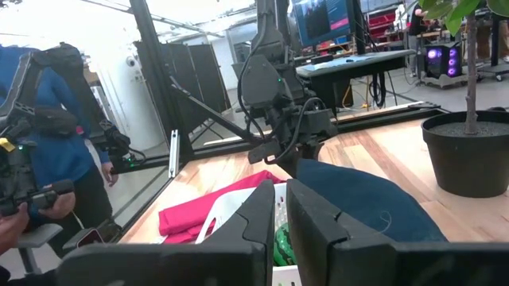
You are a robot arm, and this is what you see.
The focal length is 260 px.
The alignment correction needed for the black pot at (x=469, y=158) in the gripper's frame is 277 mm right and 83 mm down.
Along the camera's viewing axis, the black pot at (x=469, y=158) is 343 mm out.
